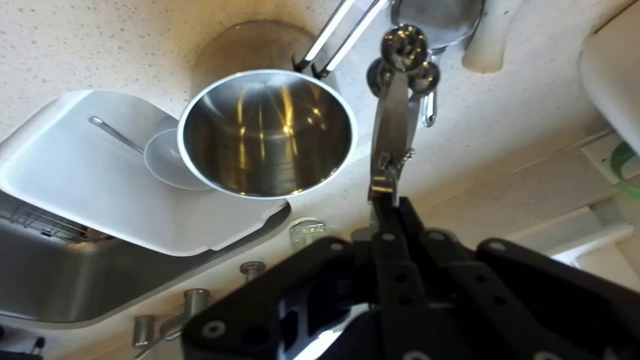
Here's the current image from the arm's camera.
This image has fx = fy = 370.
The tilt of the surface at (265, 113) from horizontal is 25°.
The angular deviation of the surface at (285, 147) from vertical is 21°.
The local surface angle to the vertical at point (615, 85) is 2°.
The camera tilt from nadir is 52°.
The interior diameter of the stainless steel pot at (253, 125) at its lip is 16.1 cm.
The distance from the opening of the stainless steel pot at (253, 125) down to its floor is 10.1 cm.
